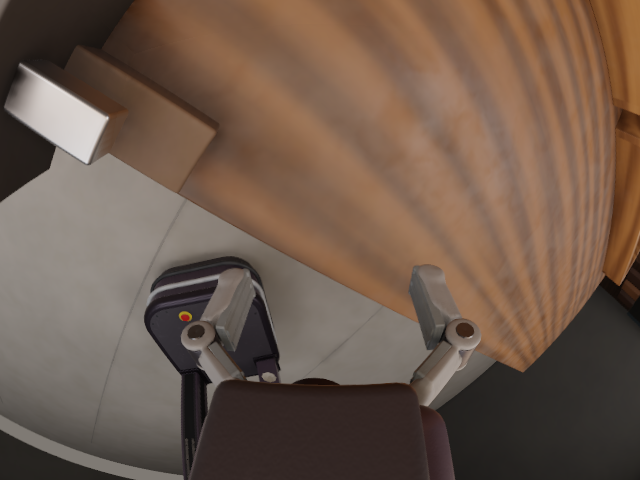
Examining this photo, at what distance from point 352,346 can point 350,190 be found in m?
1.700

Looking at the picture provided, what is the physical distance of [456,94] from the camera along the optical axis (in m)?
0.157

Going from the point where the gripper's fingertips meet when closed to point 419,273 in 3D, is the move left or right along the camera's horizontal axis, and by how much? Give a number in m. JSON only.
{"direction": "right", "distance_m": 0.036}

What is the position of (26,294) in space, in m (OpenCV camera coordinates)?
(-1.562, 0.290, 0.840)

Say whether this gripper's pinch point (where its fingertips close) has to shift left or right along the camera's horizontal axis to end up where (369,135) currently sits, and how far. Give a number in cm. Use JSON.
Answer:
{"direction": "right", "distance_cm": 2.6}

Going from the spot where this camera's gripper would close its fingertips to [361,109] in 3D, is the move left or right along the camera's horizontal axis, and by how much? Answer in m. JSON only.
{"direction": "right", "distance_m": 0.020}

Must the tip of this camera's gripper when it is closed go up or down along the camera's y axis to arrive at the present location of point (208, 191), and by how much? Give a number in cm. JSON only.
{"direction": "up", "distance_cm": 4.5}

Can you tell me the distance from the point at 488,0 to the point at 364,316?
157.9 centimetres

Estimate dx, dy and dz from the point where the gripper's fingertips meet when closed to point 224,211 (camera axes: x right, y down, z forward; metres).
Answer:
(-0.062, -0.034, 0.039)

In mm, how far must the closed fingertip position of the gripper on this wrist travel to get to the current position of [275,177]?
72

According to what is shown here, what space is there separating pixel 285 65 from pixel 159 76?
0.220 feet

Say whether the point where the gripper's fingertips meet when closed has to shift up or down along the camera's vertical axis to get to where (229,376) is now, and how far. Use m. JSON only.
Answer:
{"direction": "down", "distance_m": 0.023}

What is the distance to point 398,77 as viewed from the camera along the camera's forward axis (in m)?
0.142

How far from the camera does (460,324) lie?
0.081 m

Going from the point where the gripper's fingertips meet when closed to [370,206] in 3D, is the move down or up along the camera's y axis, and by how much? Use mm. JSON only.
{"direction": "up", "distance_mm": 40}

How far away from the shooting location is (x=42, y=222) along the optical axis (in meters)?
0.743

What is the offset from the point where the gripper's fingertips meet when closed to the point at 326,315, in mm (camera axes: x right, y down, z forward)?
(31, 394, 1342)

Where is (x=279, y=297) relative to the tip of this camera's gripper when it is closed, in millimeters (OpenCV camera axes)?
(-200, 260, 1180)

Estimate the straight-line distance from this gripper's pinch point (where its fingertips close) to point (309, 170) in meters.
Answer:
0.072

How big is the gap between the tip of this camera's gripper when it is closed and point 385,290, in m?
0.130
